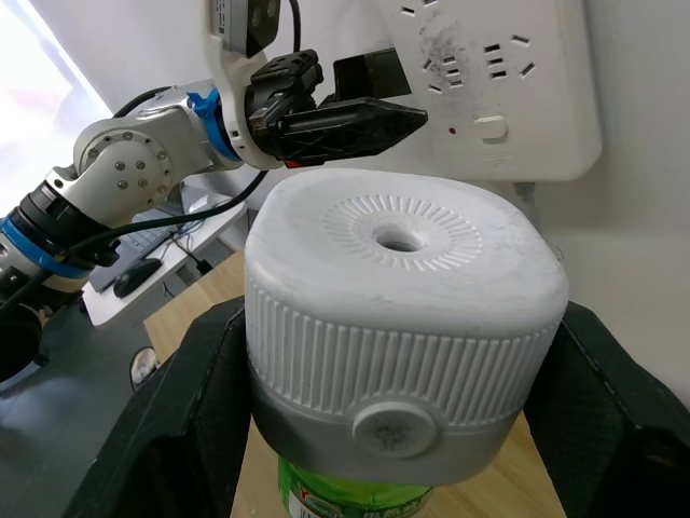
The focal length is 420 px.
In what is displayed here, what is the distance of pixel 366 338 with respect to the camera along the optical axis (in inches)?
2.44

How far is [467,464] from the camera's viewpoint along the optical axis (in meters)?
0.077

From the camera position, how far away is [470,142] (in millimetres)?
266

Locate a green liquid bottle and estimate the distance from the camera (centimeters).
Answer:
[345, 502], 8.6 centimeters

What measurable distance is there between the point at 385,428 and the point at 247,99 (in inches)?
8.94

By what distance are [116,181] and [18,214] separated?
0.065m

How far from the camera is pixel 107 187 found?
26.3cm

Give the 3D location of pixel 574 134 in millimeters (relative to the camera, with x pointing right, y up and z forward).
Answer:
(118, 64, 216)

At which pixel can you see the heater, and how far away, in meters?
(399, 313), 0.061 meters

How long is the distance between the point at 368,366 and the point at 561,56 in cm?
19.8

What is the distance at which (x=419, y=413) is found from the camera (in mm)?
66

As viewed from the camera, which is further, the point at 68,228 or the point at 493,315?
the point at 68,228

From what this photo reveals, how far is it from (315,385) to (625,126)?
8.88 inches

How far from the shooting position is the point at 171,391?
0.204ft

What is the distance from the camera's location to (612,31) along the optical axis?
0.628ft

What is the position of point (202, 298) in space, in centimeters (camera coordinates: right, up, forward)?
(-22.0, -6.3, 64.4)

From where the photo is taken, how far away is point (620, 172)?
0.752ft

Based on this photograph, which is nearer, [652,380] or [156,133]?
[652,380]

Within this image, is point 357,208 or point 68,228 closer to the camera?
point 357,208
